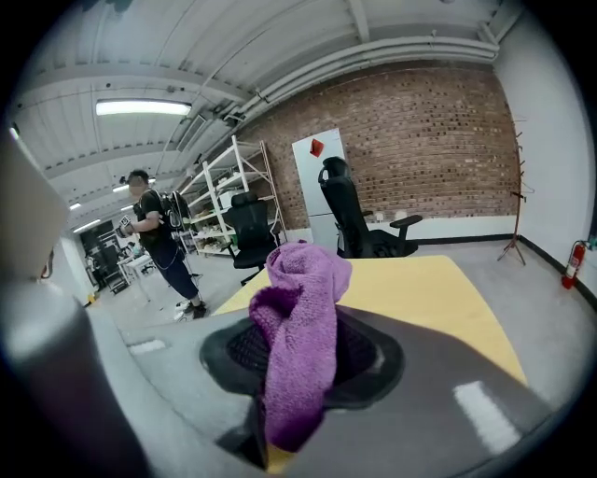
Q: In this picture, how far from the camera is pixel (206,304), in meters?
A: ~1.45 m.
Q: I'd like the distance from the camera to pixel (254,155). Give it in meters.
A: ~2.20 m.
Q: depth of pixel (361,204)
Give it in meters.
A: ~1.80 m.
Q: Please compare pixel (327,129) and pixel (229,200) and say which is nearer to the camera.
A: Pixel (327,129).
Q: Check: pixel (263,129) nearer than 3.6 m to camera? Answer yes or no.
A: Yes.
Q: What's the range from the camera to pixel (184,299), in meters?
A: ~1.61 m.
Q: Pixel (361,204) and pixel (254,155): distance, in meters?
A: ~1.96 m.
